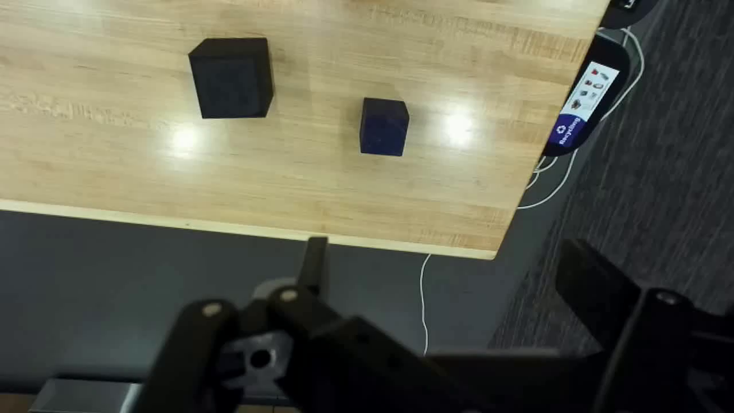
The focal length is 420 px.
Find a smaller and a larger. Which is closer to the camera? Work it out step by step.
Smaller: at (385, 127), depth: about 46.6 cm
Larger: at (234, 80), depth: about 41.7 cm
Compare the depths: 41.7 < 46.6
Closer: larger
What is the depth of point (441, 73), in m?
0.491
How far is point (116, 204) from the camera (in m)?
0.570
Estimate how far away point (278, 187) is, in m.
0.568
